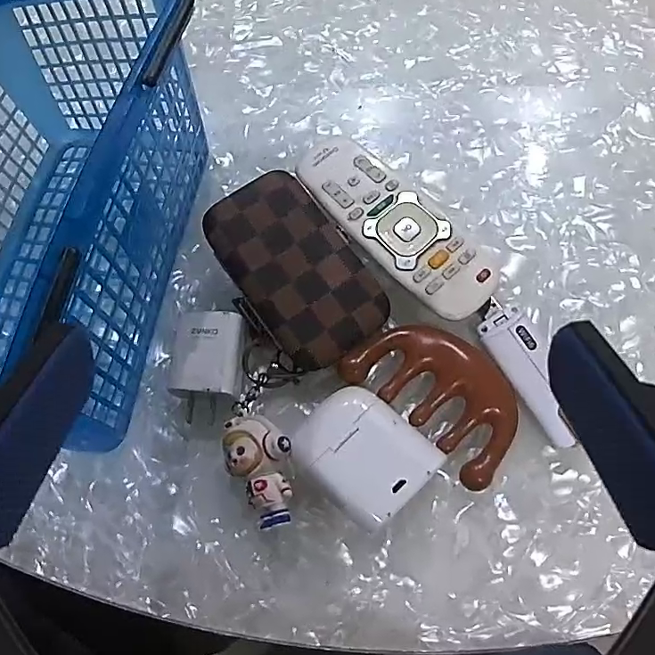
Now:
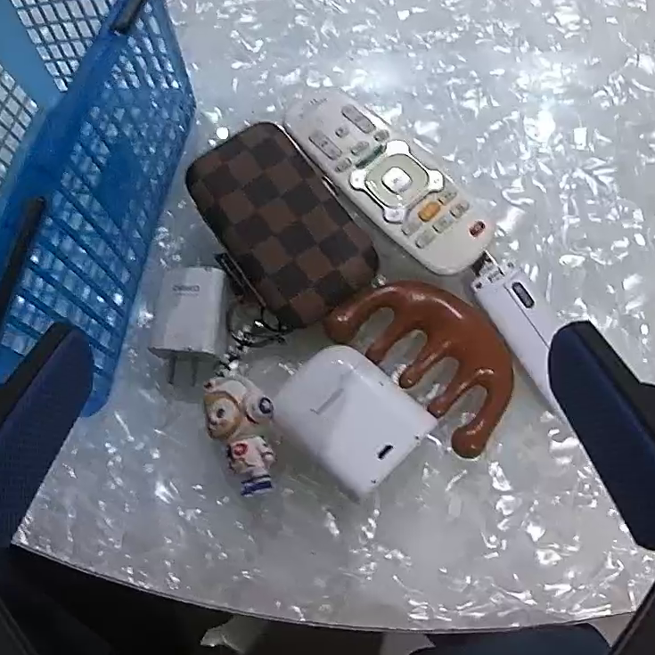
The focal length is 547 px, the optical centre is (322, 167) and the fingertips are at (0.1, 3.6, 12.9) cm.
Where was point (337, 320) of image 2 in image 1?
[350, 362]
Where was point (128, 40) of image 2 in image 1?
[154, 92]
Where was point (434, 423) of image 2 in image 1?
[443, 459]
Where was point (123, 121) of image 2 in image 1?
[145, 169]
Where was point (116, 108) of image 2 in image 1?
[139, 156]
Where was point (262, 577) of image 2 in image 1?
[278, 606]
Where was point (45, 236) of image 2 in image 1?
[76, 284]
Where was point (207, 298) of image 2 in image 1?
[224, 341]
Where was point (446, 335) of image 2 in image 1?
[454, 376]
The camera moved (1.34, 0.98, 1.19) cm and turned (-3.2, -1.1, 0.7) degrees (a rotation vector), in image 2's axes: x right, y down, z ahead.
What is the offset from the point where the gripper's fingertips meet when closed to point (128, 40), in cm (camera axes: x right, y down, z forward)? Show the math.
Same point in image 1: (154, 92)
Lens distortion: too large to triangulate
Depth by eye ≈ 23.2 cm
Right of the camera ≈ -8.8 cm
Down from the camera ≈ -5.8 cm
From the fingertips = (right, down, depth) − fingertips = (-8.8, -5.8, 23.2) − (0.1, 3.6, 12.9) = (-8.9, -9.4, 10.3) cm
Would the fingertips close on that exact spot? no
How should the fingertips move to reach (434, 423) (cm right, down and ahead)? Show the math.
Same point in image 1: (443, 459)
Lens distortion: too large to triangulate
Depth by eye ≈ 21.0 cm
Right of the camera ≈ 4.7 cm
Down from the camera ≈ 10.8 cm
From the fingertips = (right, down, depth) − fingertips = (4.7, 10.8, 21.0) − (0.1, 3.6, 12.9) = (4.6, 7.2, 8.1) cm
Would the fingertips close on that exact spot? no
